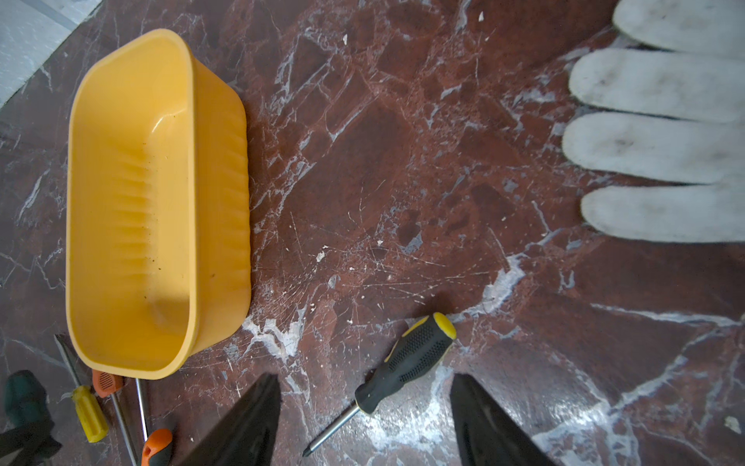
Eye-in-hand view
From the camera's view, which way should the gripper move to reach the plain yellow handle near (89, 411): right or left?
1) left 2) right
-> 1) left
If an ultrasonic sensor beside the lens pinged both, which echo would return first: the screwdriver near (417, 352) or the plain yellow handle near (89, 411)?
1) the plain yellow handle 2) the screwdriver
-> 2) the screwdriver
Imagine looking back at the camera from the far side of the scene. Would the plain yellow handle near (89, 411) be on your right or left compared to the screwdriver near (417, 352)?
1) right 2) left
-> 1) right
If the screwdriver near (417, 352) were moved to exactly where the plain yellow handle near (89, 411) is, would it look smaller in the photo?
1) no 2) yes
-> 2) yes
